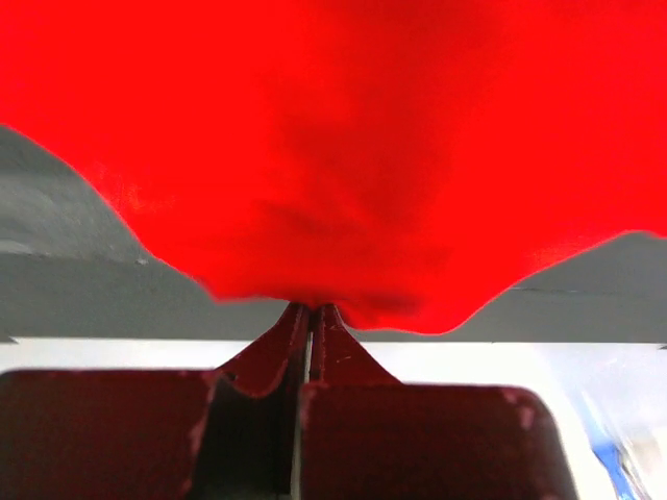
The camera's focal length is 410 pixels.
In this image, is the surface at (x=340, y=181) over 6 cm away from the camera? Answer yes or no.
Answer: yes
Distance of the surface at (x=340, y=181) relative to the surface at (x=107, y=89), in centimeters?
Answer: roughly 5.8 cm
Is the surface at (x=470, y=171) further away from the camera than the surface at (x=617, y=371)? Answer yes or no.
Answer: no
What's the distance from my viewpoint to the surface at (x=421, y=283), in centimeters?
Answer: roughly 14.8 cm
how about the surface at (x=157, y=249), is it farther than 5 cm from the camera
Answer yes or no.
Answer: yes
